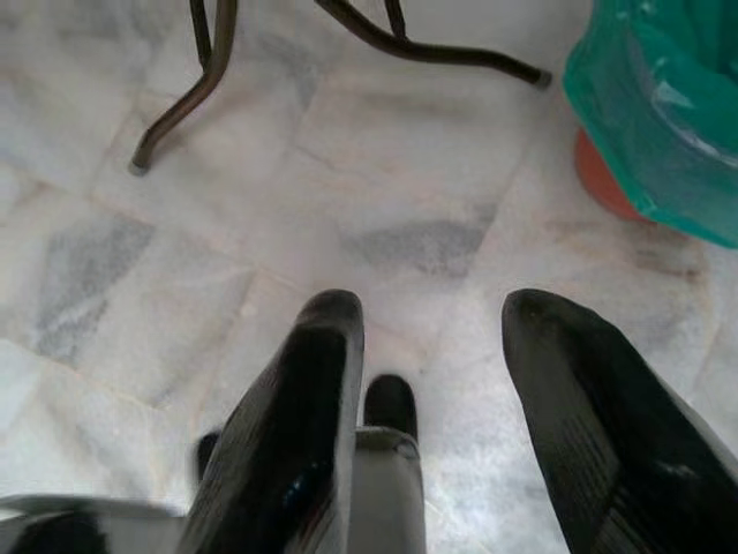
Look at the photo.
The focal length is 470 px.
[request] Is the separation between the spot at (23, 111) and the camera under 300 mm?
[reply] no
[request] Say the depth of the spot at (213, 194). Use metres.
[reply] 0.710 m
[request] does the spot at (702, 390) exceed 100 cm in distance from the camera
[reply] no
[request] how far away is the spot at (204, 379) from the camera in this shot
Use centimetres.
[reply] 66.6 cm
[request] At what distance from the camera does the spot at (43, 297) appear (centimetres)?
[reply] 72.4 cm
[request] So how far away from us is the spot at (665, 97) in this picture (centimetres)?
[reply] 36.7 cm
